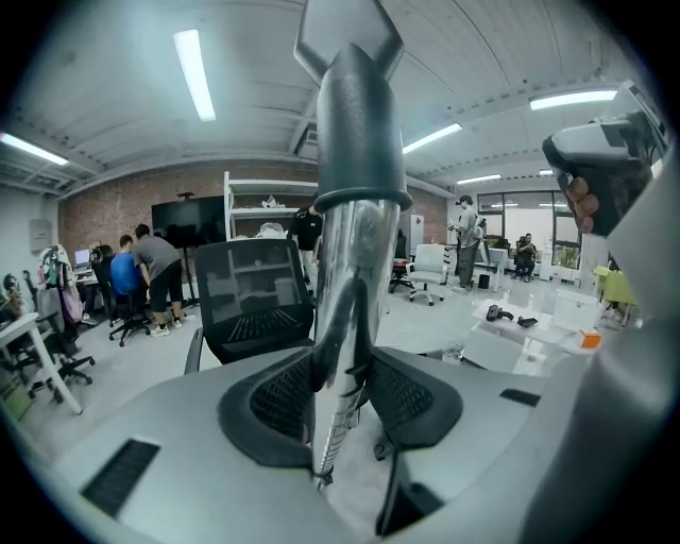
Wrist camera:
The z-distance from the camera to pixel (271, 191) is 2.71 m.
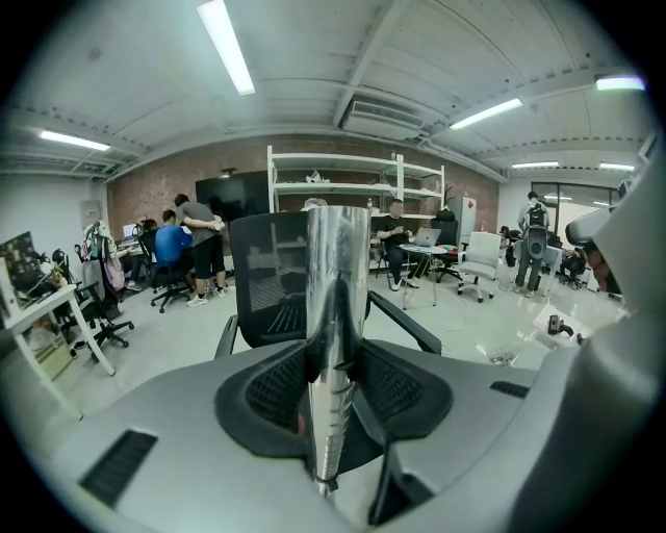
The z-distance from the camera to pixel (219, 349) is 0.34 m.
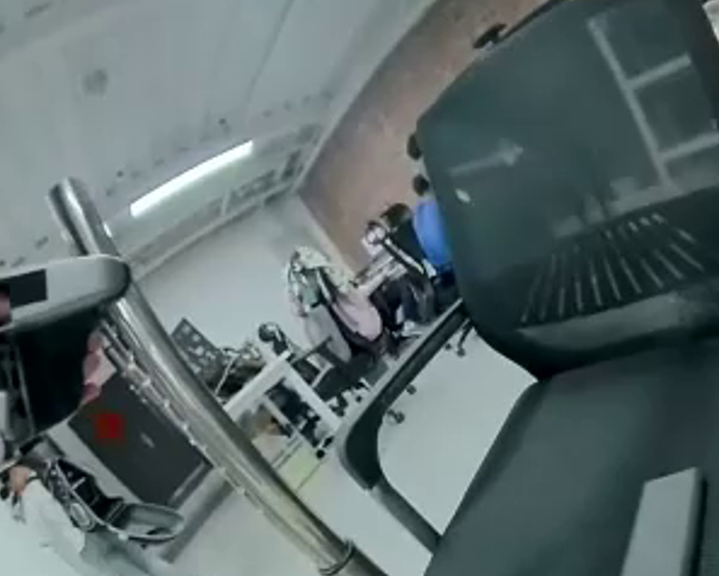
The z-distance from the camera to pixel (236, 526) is 3.03 m.
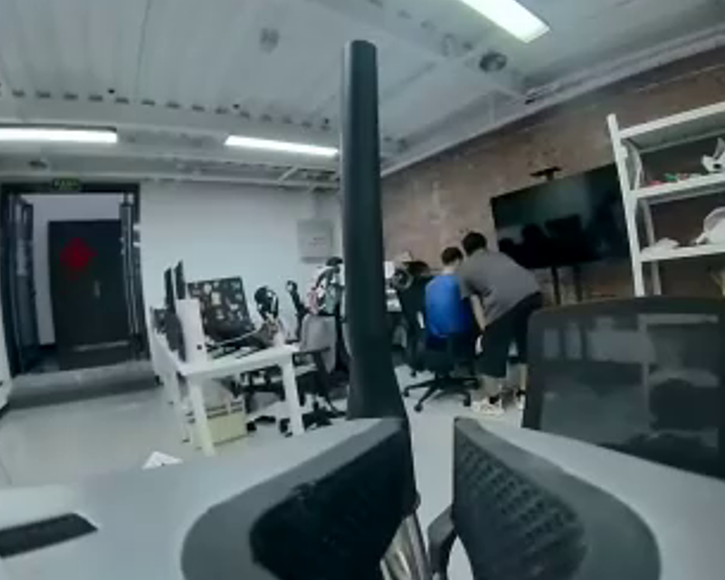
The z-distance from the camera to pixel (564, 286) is 2.98 m.
